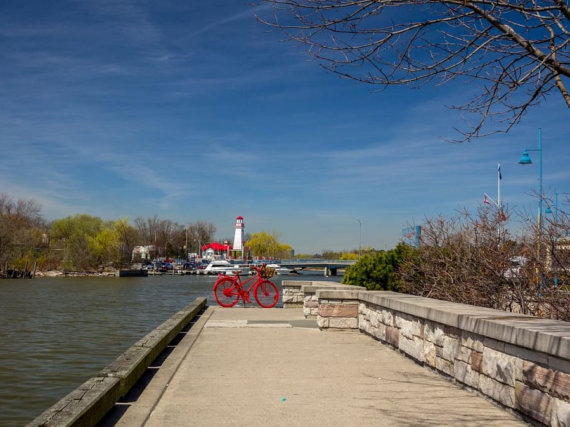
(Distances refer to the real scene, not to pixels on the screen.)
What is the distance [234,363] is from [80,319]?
2056 cm

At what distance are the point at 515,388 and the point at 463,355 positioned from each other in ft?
4.07

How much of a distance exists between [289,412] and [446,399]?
1.71 m

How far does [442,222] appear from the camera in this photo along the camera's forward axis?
44.5ft

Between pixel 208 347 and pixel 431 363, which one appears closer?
pixel 431 363

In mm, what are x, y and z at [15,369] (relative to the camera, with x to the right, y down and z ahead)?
(-5895, 3421, 13338)

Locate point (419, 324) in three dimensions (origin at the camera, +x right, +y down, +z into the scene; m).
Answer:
(1.83, 1.51, 8.25)

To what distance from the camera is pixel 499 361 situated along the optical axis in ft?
19.1

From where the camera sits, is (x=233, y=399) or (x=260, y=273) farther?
(x=260, y=273)

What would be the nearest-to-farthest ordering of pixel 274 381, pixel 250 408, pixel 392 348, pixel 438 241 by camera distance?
pixel 250 408, pixel 274 381, pixel 392 348, pixel 438 241

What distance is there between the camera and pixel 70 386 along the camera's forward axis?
11267 mm

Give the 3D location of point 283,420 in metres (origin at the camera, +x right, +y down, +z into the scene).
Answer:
(-0.02, 1.91, 5.57)

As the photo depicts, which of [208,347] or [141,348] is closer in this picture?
[141,348]

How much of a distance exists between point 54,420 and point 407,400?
3.51m

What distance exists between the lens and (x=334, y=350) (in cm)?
992

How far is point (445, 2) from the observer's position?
7574 millimetres

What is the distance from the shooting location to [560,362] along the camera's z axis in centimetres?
472

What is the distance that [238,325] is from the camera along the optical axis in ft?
46.0

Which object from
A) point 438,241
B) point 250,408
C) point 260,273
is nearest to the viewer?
point 250,408

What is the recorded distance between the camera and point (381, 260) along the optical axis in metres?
14.7

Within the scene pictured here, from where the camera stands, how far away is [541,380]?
502 cm

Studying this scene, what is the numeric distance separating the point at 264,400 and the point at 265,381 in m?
1.03

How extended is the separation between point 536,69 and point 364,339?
5.53 metres
